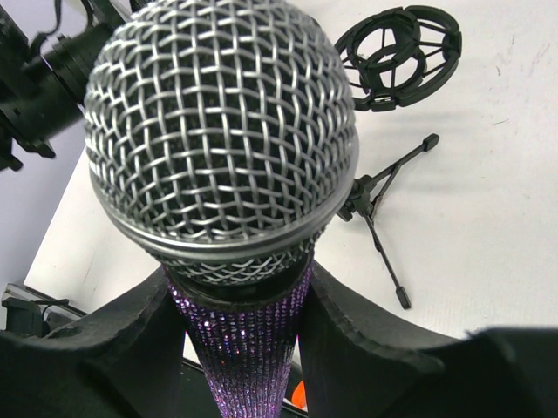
hey which is further back, the spot at pixel (5, 77) or the spot at pixel (511, 286)
The spot at pixel (511, 286).
I'd like the distance from the camera to the spot at pixel (393, 242).
42.8 centimeters.
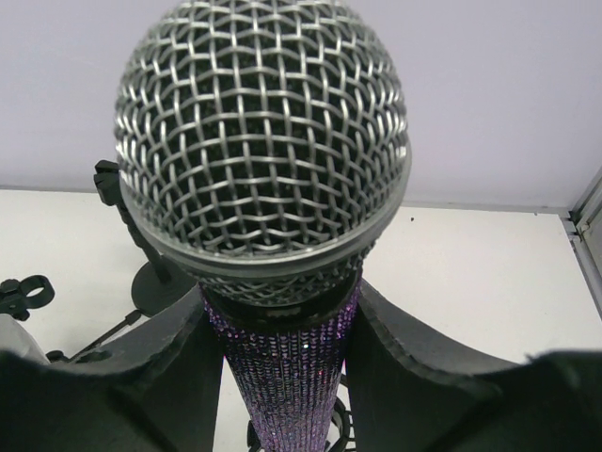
hey which is further back, the spot at pixel (218, 299) or the spot at pixel (348, 37)
The spot at pixel (218, 299).
I'd like the distance from the camera to the spot at pixel (191, 265).
7.2 centimeters.
